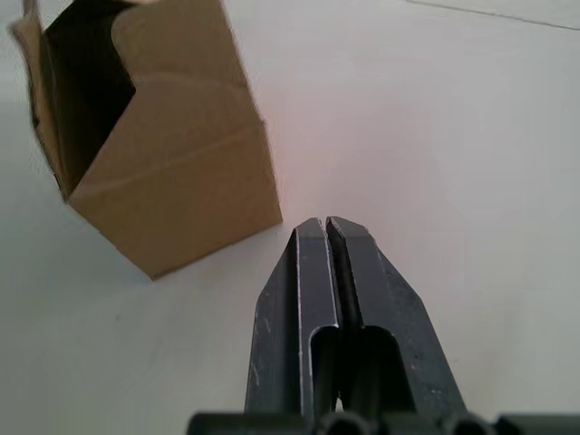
**Estimate depth: the surface at (282, 221). In cm, please. Answer in a sentence.**
Its depth is about 16.0 cm.

**How far does the surface at (242, 228) sit from the surface at (191, 241) in cm? Tell me briefly.**
Approximately 2.2 cm.

**distance from camera to the surface at (220, 274) in cm? Tell me briefly.**
Roughly 14.9 cm.

**distance from camera to the surface at (284, 268) in cm? Answer in a sentence.**
It's roughly 7.3 cm from the lens.

**If I'm looking through this camera, how far away is the surface at (191, 241) in cm? Answer in a sentence.**
It's roughly 14.3 cm from the lens.

**Can you tell if the surface at (517, 316) is more than 9 cm away from the camera? (Y/N)**
Y

